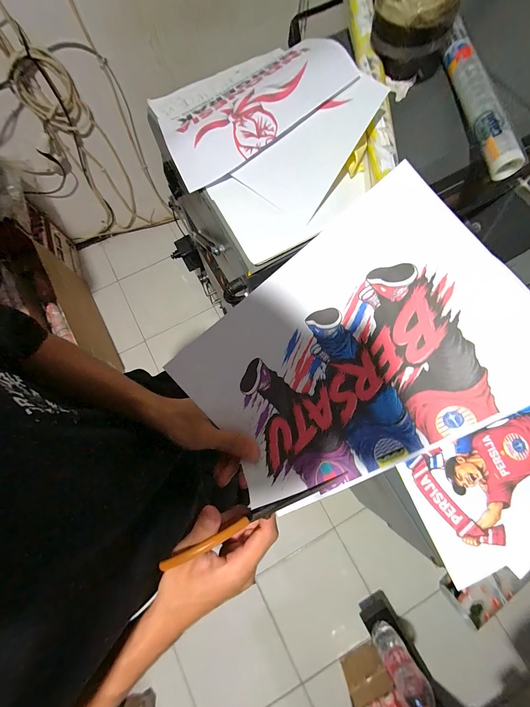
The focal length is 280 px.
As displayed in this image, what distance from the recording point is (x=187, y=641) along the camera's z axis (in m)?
1.237

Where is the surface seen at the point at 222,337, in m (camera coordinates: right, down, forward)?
(-0.046, -0.017, 0.298)

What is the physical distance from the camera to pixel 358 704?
2.889 ft

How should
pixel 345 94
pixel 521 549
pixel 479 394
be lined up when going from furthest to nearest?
pixel 345 94
pixel 521 549
pixel 479 394

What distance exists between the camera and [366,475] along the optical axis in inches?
9.81

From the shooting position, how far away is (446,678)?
1.072m

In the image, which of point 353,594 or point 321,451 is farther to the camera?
point 353,594

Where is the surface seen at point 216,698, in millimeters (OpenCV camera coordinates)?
(-201, 1405, 1111)

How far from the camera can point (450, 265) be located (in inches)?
8.80

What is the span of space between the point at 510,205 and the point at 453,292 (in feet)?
2.873

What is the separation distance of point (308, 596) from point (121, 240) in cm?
188.7

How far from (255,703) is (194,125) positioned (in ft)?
6.099

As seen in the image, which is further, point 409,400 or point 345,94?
point 345,94

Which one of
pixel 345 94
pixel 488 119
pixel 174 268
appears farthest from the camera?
pixel 174 268

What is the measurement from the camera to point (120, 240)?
4.784ft

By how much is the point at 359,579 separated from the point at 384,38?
1623 mm

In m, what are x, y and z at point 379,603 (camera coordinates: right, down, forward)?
(0.430, 0.948, 1.047)

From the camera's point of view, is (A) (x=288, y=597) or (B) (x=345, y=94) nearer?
(B) (x=345, y=94)

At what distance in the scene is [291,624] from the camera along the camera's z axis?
115.1 cm

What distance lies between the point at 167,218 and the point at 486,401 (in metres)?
1.645

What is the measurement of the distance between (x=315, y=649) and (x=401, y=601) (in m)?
0.398

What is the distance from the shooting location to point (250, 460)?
30.7 centimetres

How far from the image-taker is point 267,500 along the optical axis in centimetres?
28.3
